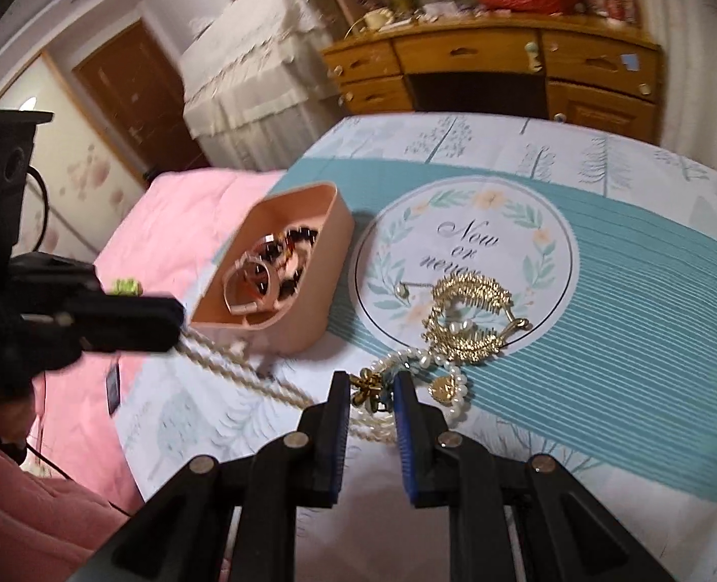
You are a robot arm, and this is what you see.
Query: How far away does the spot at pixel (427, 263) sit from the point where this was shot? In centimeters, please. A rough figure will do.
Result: 26 cm
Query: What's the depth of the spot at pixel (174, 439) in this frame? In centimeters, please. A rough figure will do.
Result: 26 cm
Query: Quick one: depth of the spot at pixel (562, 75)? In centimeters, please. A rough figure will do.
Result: 56 cm
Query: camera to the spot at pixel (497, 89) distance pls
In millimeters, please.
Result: 755 mm
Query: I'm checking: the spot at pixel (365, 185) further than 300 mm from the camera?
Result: yes
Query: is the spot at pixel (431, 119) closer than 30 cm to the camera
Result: no
